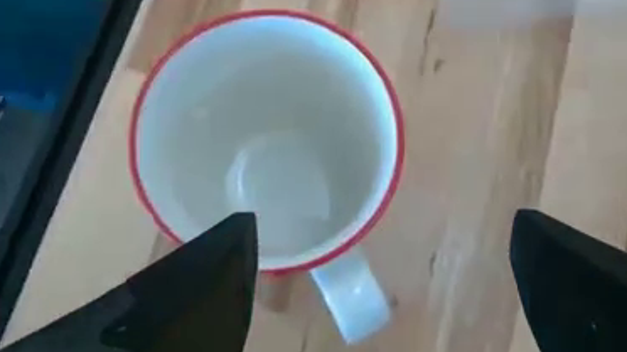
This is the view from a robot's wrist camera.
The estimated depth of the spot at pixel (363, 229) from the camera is 0.163 m.
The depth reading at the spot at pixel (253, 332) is 0.259 m.
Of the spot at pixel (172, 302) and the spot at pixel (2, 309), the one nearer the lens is the spot at pixel (172, 302).
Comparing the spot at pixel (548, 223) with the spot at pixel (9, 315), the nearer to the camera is the spot at pixel (548, 223).
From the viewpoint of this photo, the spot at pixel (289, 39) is 0.179 m away.
